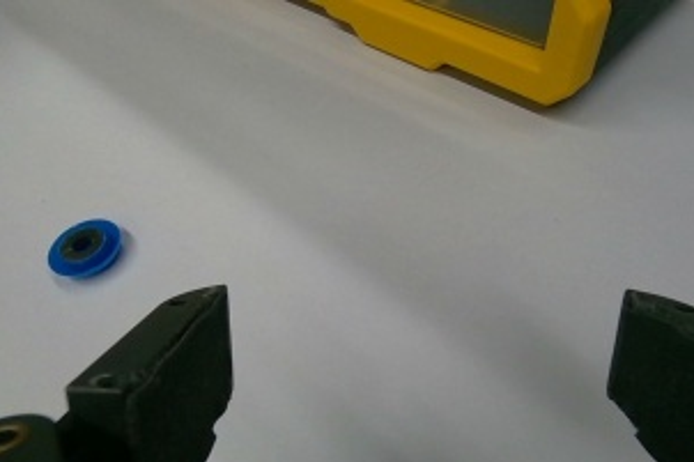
- Would the blue disc be on the left or right hand side of a person facing the camera head-on?
- right
- To blur out the blue disc for privacy, which half of the image should I blur, right or left?
- left
- Suppose the robot wants the yellow organiser located at (531, 44) dead centre in its view. Should it rotate the camera right or left?
- right
